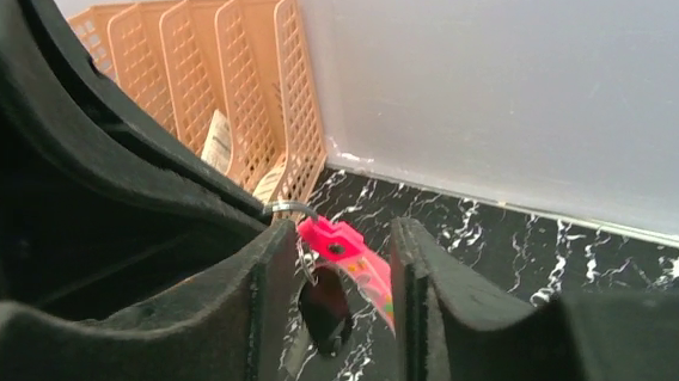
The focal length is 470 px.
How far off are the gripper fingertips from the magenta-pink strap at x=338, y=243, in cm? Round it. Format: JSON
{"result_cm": 4}

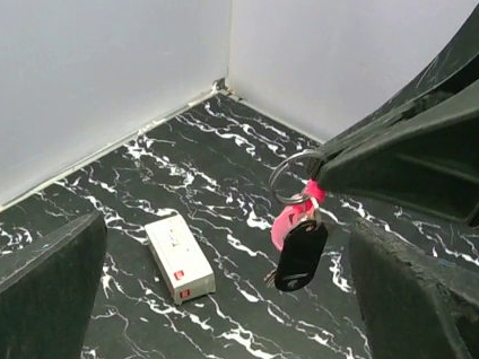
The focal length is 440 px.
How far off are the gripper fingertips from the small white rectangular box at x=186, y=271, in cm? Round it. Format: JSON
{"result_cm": 41}

